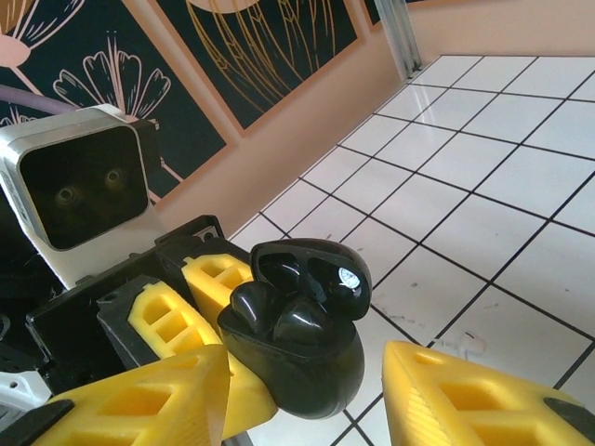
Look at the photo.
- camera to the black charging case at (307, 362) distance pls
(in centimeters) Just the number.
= 9.3
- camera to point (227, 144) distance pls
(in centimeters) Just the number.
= 69.0
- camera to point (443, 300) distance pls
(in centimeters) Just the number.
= 39.5
